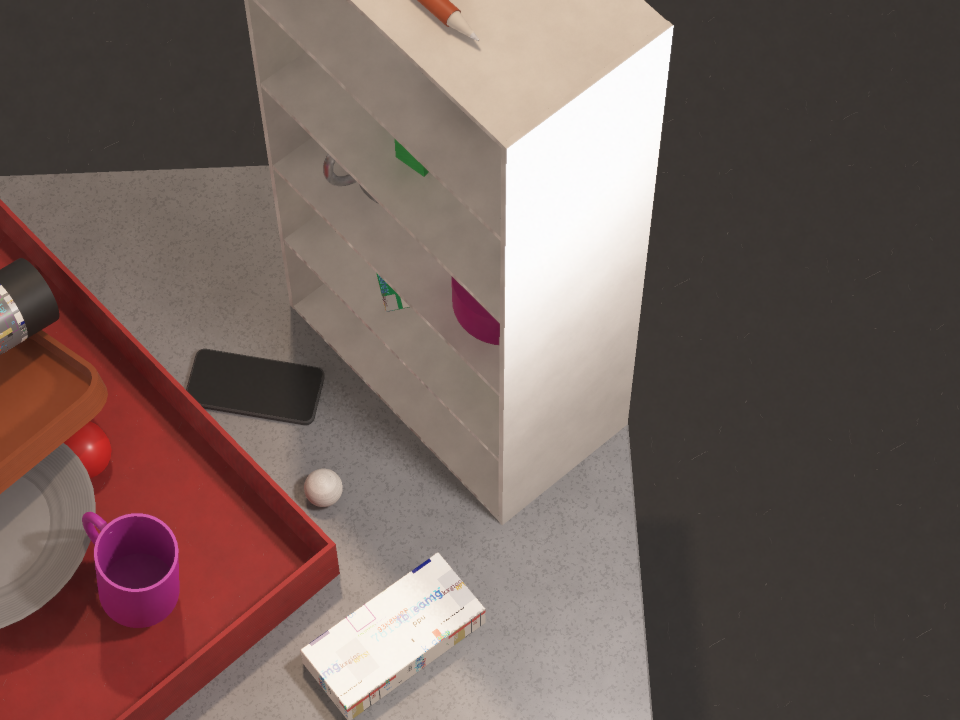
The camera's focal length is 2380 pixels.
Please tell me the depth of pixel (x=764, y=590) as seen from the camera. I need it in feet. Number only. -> 11
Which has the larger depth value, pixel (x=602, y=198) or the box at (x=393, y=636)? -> box at (x=393, y=636)
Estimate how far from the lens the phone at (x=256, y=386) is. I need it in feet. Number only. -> 8
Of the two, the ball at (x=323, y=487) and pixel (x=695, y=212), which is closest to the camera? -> ball at (x=323, y=487)
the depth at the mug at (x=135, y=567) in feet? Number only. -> 8
